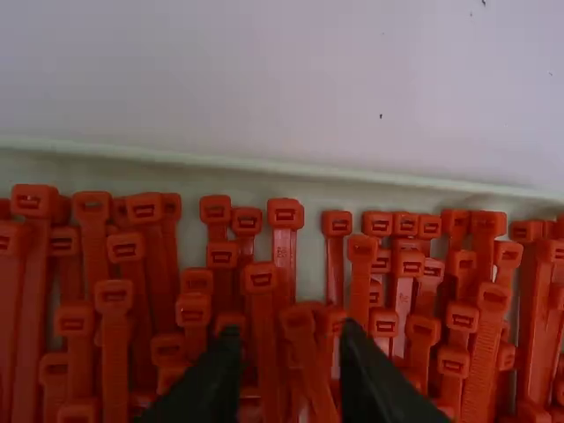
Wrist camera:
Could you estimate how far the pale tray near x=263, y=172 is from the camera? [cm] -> 10.5 centimetres.
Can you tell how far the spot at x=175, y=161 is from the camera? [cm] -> 9.9 centimetres.
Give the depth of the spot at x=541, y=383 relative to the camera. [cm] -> 12.1 centimetres.
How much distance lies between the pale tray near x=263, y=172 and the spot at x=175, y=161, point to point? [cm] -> 2.6 centimetres.
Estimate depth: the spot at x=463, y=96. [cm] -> 13.1 centimetres.
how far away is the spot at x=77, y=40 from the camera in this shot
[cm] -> 10.3 centimetres.
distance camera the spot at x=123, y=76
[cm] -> 10.6 centimetres.
